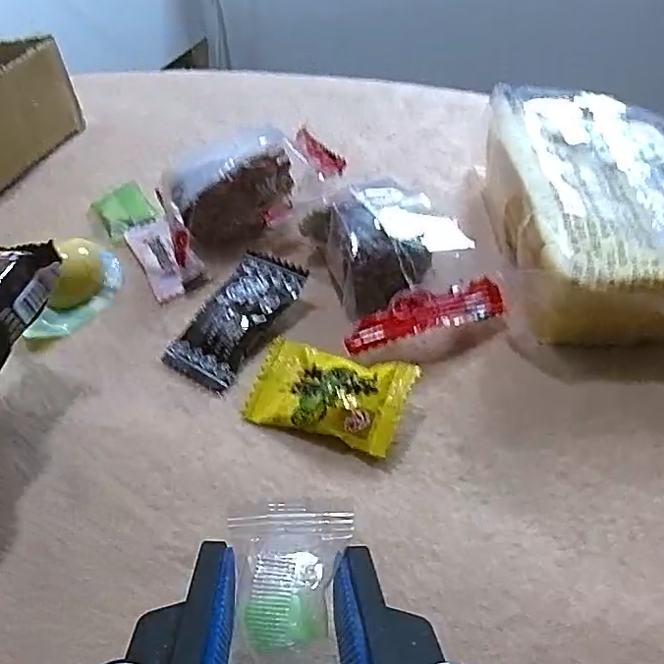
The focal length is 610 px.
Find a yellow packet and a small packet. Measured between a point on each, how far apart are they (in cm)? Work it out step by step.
Yellow packet: at (307, 389), depth: about 17.7 cm
Small packet: at (231, 327), depth: about 19.6 cm
Difference across the image: about 3.2 cm
Depth difference = 19.6 - 17.7 = 1.9 cm
Total distance = sqrt(difference across the image^2 + depth difference^2) = sqrt(3.2^2 + 1.9^2) = 3.7 cm
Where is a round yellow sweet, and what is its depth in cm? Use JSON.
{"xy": [78, 278], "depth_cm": 22.5}
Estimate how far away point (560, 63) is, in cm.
56.8
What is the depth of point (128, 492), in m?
0.174
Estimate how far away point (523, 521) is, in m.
0.149
